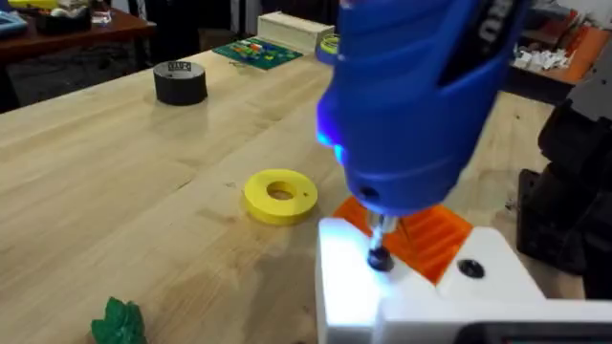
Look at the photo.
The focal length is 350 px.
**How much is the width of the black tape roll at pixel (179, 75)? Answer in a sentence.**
I'd put it at 0.080 meters.

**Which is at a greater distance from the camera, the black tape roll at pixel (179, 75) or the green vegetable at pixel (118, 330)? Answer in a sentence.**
I think the black tape roll.

